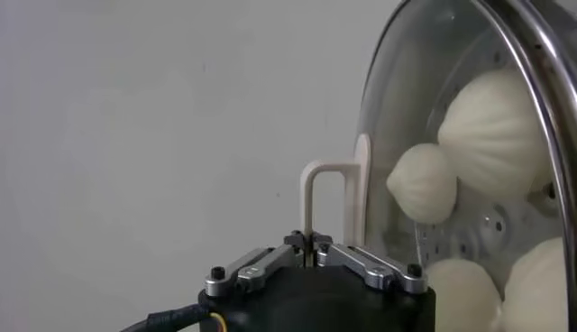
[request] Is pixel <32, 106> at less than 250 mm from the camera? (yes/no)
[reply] No.
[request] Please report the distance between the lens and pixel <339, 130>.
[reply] About 526 mm from the camera.
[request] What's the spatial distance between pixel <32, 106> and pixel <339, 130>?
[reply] Estimated: 539 mm.
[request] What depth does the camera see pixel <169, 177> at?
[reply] Approximately 544 mm.
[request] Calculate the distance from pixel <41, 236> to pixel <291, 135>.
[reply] That's roughly 519 mm.
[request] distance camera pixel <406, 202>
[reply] The depth is 280 mm.
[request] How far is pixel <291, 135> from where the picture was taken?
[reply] 527 mm.
